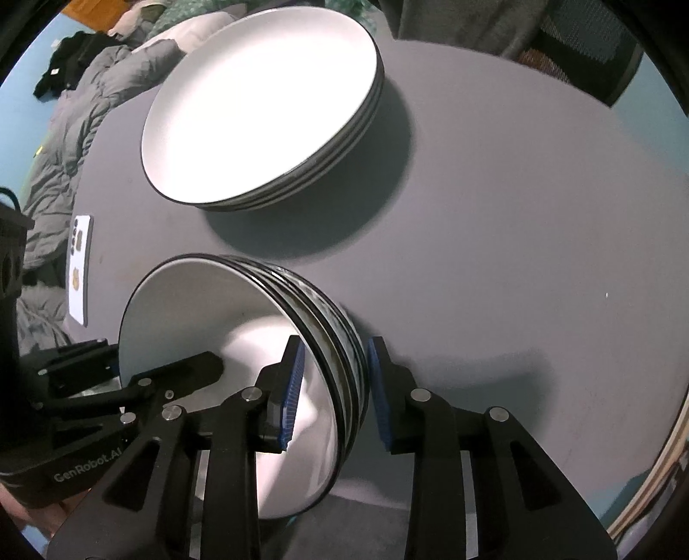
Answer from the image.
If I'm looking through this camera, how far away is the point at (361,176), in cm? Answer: 15.8 cm
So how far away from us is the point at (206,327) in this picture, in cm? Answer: 14.2 cm
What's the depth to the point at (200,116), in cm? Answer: 16.0 cm
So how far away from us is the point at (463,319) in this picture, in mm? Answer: 144 mm
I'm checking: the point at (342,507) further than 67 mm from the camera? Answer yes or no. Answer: yes
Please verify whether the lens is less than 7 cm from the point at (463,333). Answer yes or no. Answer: no
